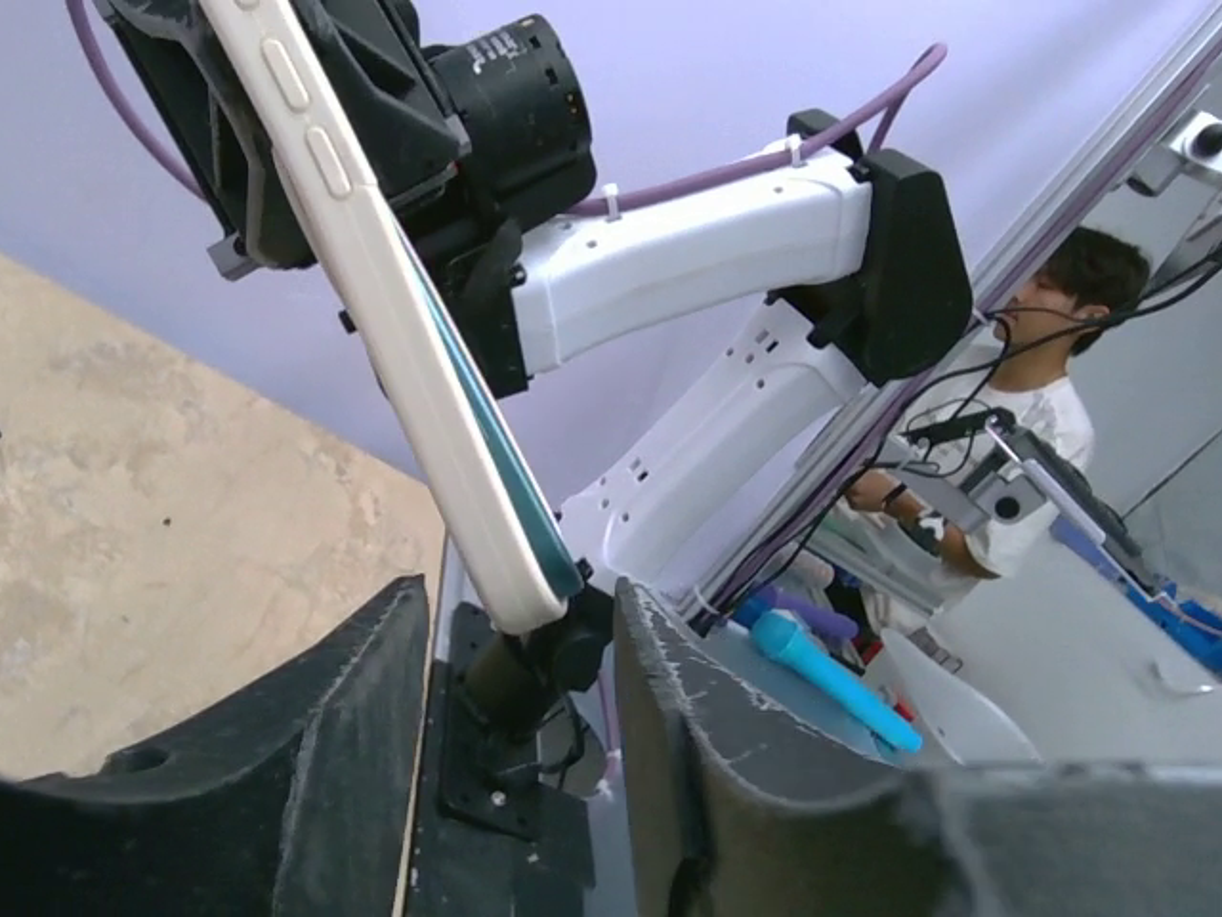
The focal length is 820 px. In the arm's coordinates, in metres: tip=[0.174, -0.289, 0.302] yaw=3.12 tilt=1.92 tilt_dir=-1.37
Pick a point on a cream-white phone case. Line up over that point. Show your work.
Cream-white phone case: pixel (497, 553)
Spot straight below the gripper: below the picture
Offset right in the picture ≈ -0.012 m
Offset up in the picture ≈ -0.011 m (as if seen from straight overhead; perspective puts the point's pixel above the landing spot)
Picture right, in the arm's axes = (cos(yaw), sin(yaw)) = (cos(3.12), sin(3.12)) = (-1.000, 0.022)
Picture up, in the arm's axes = (-sin(yaw), cos(yaw)) = (-0.022, -1.000)
Move = offset right × picture right + offset up × picture up = -0.012 × (-1.000, 0.022) + (-0.011) × (-0.022, -1.000) = (0.012, 0.011) m
New position = tip + move = (0.174, -0.289) + (0.012, 0.011) = (0.186, -0.278) m
Length of the move = √(0.012² + 0.011²) = 0.016 m
Lined up before the move (within 0.02 m)? 0.016 < 0.02, so yes
